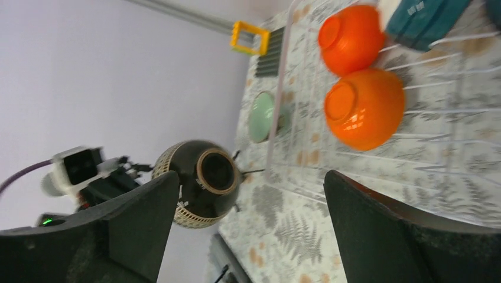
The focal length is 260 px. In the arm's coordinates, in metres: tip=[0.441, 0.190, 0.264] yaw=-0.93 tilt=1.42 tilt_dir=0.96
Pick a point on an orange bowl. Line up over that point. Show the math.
Orange bowl: pixel (364, 103)
Where the gripper would land: (481, 199)
Offset right in the picture ≈ -0.057 m
Offset up in the picture ≈ 0.120 m
Picture right, in the arm's axes = (cos(yaw), sin(yaw)) = (cos(-0.93), sin(-0.93)) = (0.598, -0.802)
Picture up, in the arm's axes = (-sin(yaw), cos(yaw)) = (0.802, 0.598)
Move = offset right × picture right + offset up × picture up = -0.057 × (0.598, -0.802) + 0.120 × (0.802, 0.598) = (0.062, 0.117) m
New position = tip + move = (0.441, 0.190) + (0.062, 0.117) = (0.503, 0.307) m
Distance to move = √(0.062² + 0.117²) = 0.132 m
Lined up already (within 0.02 m)? 0.132 ≥ 0.02, so no
